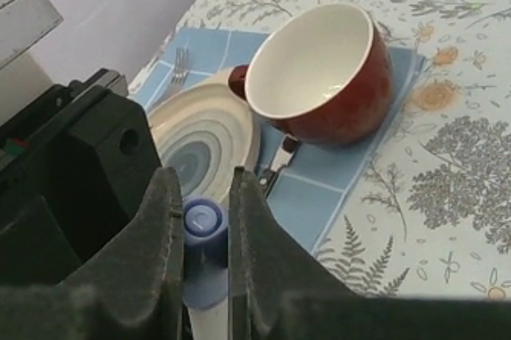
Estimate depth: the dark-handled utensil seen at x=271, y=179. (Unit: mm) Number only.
515
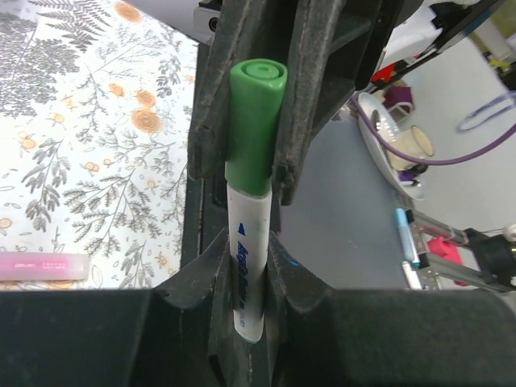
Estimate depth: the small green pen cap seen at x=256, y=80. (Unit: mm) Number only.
62
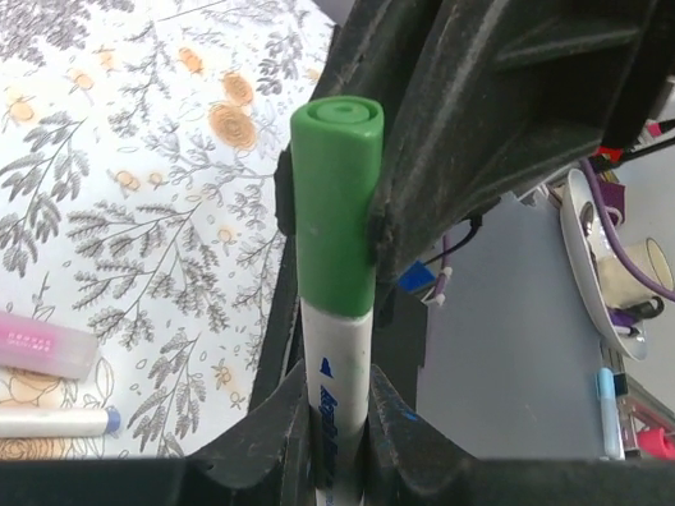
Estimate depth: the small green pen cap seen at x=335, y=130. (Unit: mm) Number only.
62
